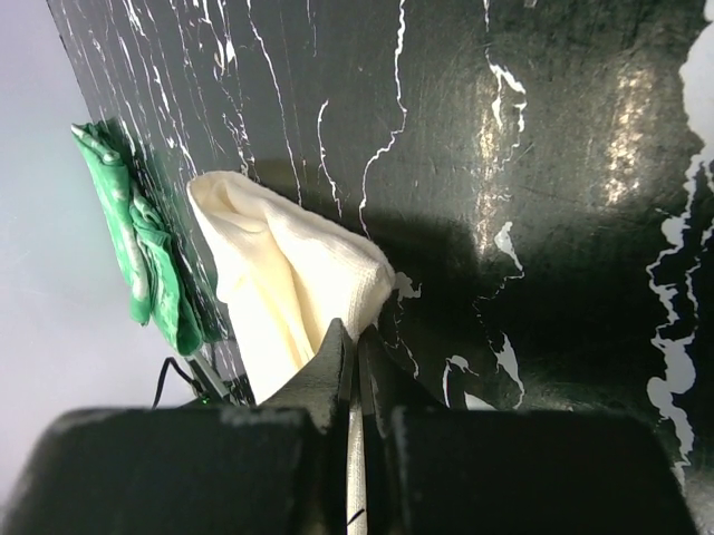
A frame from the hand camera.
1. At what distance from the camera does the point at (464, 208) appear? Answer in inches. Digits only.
4
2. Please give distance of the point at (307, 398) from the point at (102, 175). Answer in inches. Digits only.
20
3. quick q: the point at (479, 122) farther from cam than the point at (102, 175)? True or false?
false
